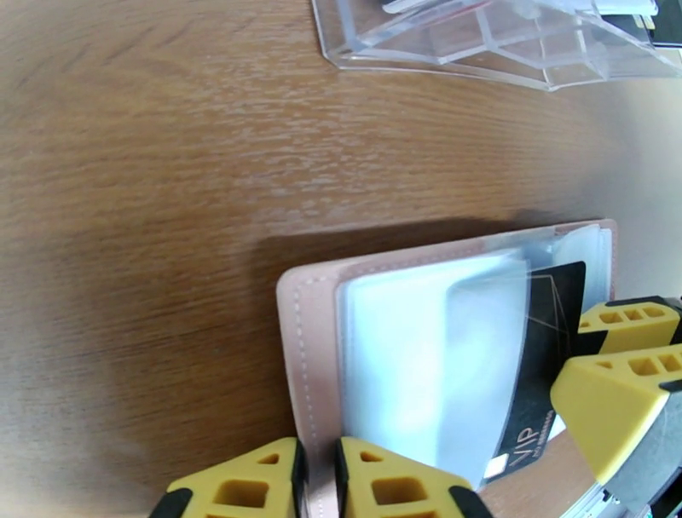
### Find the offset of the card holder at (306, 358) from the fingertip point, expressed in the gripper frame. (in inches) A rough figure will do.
left: 0, up: 1, forward: 0

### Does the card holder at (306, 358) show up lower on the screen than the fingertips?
no

